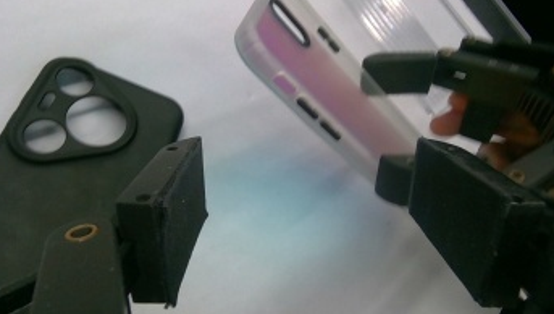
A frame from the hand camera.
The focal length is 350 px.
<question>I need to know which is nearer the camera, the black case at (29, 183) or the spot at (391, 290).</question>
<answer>the black case at (29, 183)</answer>
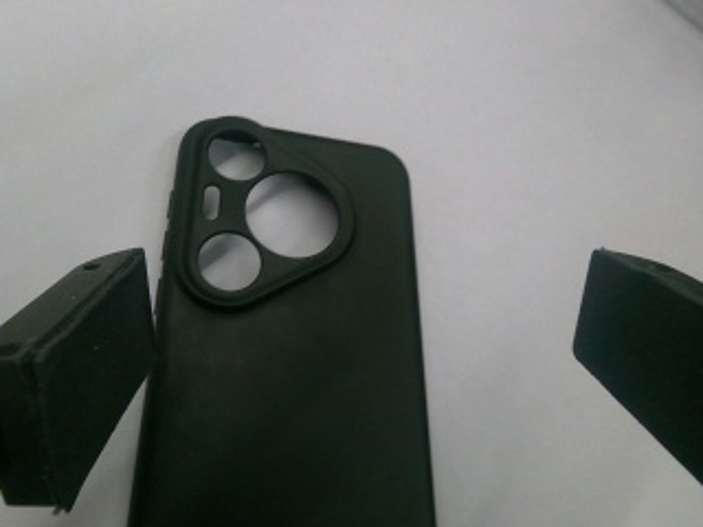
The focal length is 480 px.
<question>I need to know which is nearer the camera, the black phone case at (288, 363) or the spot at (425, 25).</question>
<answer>the black phone case at (288, 363)</answer>
